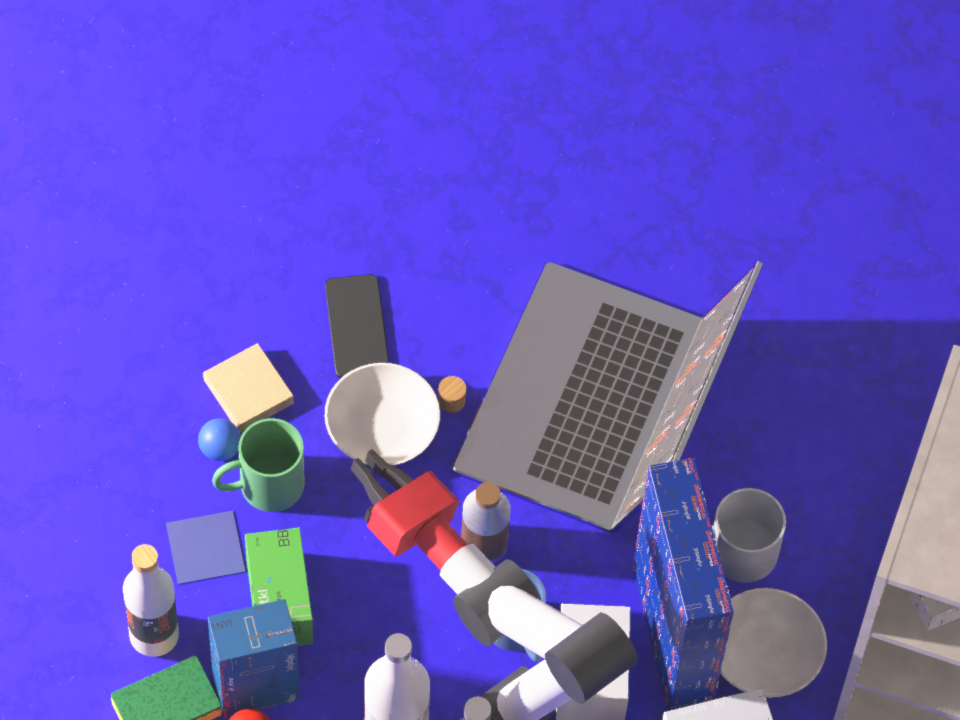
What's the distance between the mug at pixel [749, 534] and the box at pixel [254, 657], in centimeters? 67 cm
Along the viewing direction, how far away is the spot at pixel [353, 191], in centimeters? 491 cm
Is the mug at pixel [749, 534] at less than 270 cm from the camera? No
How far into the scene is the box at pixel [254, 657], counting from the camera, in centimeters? 443 cm
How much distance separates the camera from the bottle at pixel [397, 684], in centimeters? 435 cm
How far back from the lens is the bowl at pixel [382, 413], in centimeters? 476 cm
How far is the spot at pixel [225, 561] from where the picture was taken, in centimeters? 466 cm
